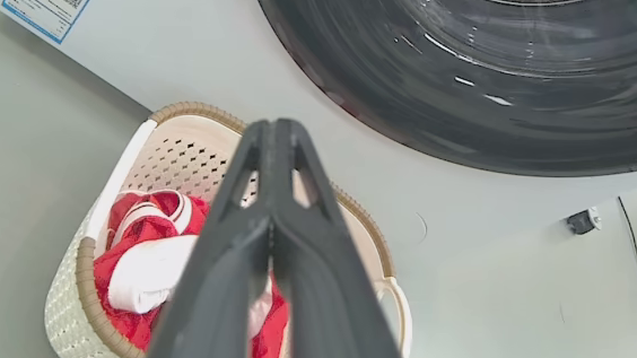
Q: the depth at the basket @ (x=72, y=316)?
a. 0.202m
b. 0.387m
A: b
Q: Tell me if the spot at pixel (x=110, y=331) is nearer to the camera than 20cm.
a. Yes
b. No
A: b
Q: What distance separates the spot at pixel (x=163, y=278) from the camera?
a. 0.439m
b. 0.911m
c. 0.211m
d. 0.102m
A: a
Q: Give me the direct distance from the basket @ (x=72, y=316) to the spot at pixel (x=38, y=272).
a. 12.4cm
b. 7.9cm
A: a
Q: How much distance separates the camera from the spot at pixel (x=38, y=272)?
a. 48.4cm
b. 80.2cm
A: a
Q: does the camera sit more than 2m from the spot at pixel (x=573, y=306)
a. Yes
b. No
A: b
